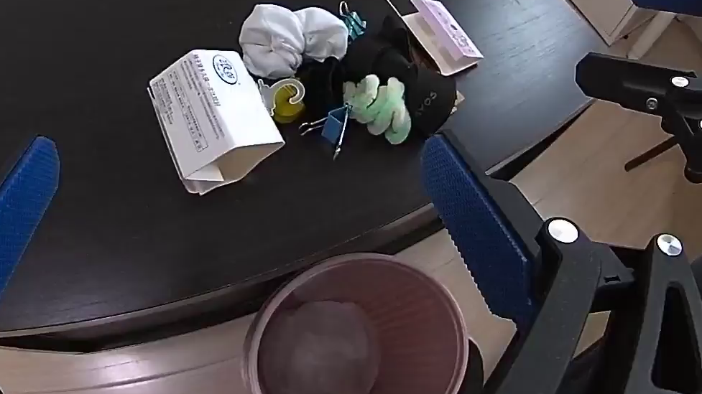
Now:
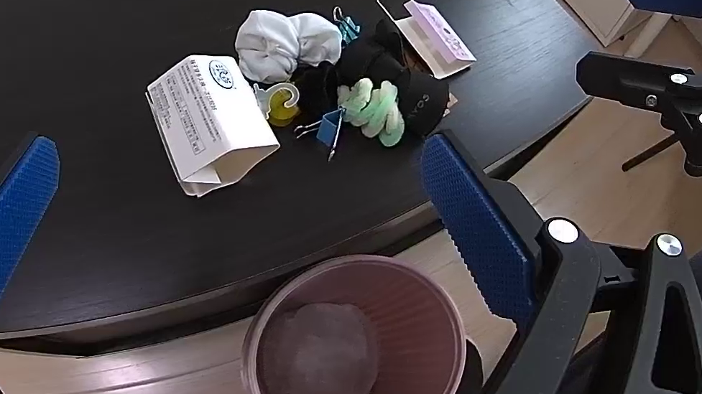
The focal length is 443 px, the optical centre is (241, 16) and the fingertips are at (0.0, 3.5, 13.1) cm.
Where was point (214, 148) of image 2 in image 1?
[217, 145]
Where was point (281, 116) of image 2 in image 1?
[286, 113]
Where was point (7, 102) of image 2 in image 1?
[13, 94]
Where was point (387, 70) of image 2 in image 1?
[394, 66]
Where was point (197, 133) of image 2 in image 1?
[200, 129]
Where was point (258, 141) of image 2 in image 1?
[262, 138]
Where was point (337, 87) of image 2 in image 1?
[343, 83]
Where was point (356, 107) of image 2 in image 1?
[362, 104]
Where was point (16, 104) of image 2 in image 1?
[22, 96]
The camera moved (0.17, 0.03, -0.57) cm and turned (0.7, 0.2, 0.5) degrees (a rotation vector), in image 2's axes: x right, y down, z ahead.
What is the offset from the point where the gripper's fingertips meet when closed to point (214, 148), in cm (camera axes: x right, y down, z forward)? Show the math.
Same point in image 1: (217, 145)
Lens distortion: small
Without the rotation = (217, 145) rotated by (-0.7, -0.2, -0.5) degrees = (217, 151)
Shift in x = 217 - 214 = 3 px, too small to triangulate
Depth: about 21.3 cm
Right of the camera: about -1.3 cm
Down from the camera: about 6.6 cm
From the fingertips = (right, down, depth) - fingertips = (-1.3, 6.6, 21.3) - (0.0, 3.5, 13.1) = (-1.3, 3.1, 8.2) cm
Would closing now pinch that exact spot? no
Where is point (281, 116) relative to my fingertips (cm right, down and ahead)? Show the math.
Same point in image 1: (286, 113)
Lens distortion: small
Without the rotation = (286, 113) rotated by (-0.7, -0.2, -0.5) degrees = (285, 118)
Shift in x = 285 - 281 = 4 px, too small to triangulate
Depth: about 26.7 cm
Right of the camera: about 2.5 cm
Down from the camera: about 6.2 cm
From the fingertips = (right, down, depth) - fingertips = (2.5, 6.2, 26.7) - (0.0, 3.5, 13.1) = (2.5, 2.7, 13.6) cm
Would closing now pinch that exact spot? no
